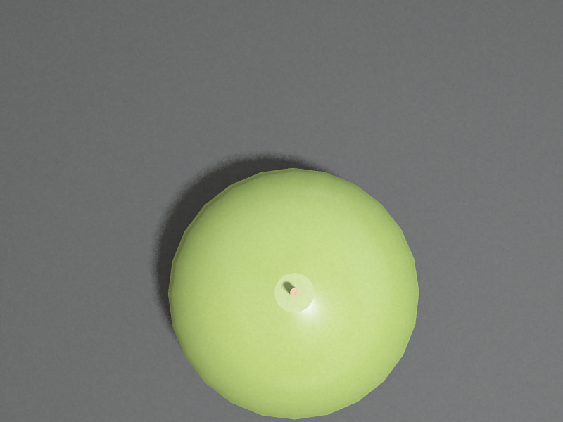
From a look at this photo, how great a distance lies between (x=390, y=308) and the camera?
32.9 centimetres

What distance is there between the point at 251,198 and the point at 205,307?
1.39 inches

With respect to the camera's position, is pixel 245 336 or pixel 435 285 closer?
pixel 245 336

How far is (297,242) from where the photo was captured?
1.055 ft

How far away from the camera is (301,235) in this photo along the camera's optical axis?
322 mm

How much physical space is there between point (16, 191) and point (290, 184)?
0.372ft

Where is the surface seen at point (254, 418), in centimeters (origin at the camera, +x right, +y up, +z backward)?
(-0.9, -7.2, -38.8)

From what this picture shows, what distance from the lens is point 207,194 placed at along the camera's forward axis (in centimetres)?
39.4

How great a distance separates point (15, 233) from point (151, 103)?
6.7 cm

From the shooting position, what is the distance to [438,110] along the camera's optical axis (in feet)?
1.298

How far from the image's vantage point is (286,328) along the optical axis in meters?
0.319

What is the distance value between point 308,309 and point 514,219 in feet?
0.355

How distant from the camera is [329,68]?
0.397 meters

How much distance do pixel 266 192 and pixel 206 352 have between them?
5.1 centimetres

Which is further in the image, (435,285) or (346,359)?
(435,285)

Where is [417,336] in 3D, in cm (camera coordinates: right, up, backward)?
(4.8, -4.4, -39.0)

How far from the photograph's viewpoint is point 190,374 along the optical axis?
0.389 meters

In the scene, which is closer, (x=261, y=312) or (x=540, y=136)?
(x=261, y=312)

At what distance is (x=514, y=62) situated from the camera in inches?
15.63

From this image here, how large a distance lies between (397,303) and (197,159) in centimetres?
10.2

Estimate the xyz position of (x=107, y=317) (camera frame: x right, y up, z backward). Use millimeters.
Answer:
(-61, -37, -391)
